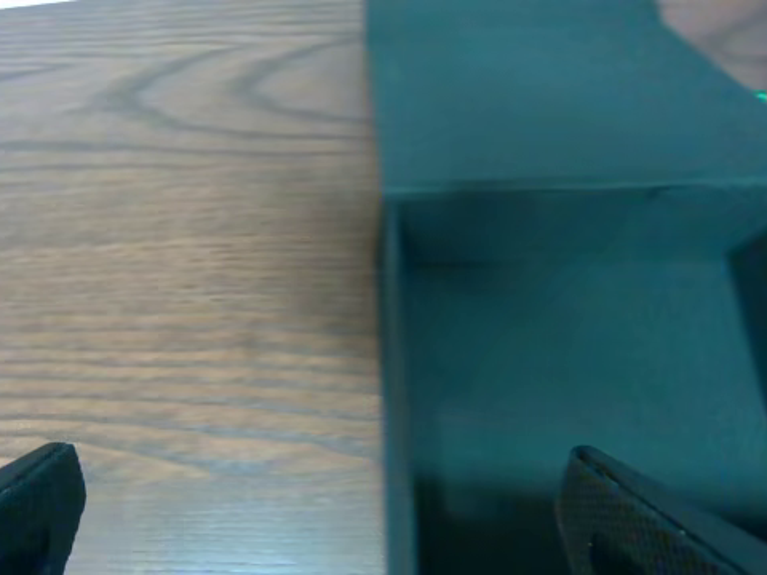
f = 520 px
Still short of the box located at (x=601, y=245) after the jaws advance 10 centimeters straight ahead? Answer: yes
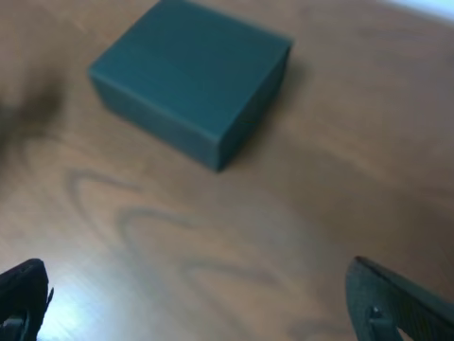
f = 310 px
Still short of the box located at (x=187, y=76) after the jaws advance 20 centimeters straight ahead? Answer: yes
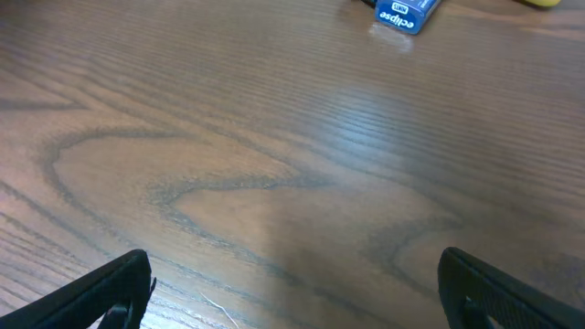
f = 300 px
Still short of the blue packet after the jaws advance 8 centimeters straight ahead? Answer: yes
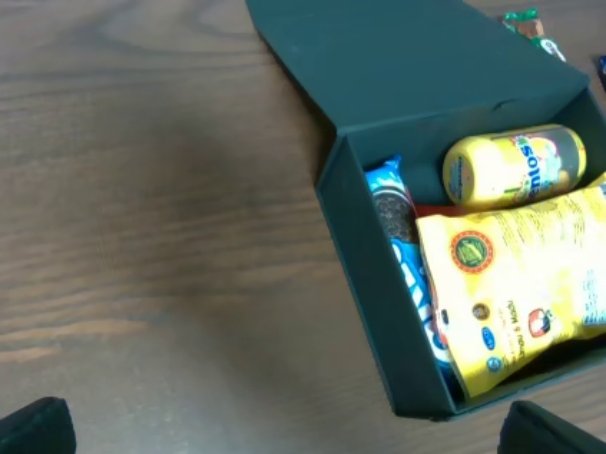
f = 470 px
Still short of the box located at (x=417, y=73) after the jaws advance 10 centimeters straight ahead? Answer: yes
